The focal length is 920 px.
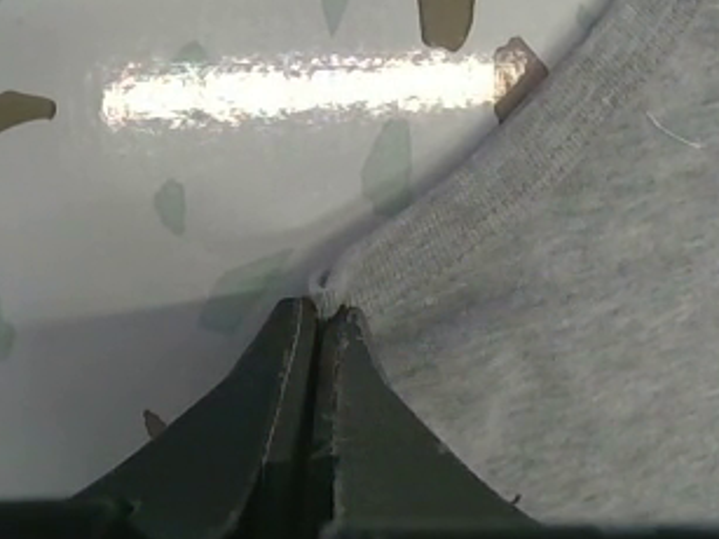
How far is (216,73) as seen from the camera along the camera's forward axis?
0.144m

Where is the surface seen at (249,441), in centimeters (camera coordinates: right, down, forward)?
(-1.1, 1.7, 9.1)

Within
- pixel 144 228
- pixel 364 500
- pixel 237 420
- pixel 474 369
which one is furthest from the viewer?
pixel 474 369

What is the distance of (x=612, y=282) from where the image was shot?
0.172m

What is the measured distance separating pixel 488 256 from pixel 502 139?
0.021m

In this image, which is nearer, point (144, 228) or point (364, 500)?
point (364, 500)

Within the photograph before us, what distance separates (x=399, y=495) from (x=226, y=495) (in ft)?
0.047

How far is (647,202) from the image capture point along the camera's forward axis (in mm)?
172

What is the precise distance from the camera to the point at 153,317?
0.482 feet

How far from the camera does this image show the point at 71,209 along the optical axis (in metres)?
0.140

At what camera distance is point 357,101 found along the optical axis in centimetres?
15.3

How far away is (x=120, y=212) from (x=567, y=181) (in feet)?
0.262

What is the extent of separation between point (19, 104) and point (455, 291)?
79 mm

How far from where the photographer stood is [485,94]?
161mm

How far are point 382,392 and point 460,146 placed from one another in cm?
6.8

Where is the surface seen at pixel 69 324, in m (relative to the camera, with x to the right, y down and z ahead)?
(-0.045, 0.008, 0.143)

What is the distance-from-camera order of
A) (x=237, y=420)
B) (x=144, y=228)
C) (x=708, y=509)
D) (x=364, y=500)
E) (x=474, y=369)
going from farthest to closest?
(x=708, y=509), (x=474, y=369), (x=144, y=228), (x=237, y=420), (x=364, y=500)

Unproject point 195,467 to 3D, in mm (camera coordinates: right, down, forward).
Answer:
(-15, 18, 85)

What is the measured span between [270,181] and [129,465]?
7.1 cm

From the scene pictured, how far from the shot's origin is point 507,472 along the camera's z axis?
0.563 feet

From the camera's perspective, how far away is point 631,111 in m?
0.169

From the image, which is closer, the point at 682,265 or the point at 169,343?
the point at 169,343

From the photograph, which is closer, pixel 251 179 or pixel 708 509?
pixel 251 179
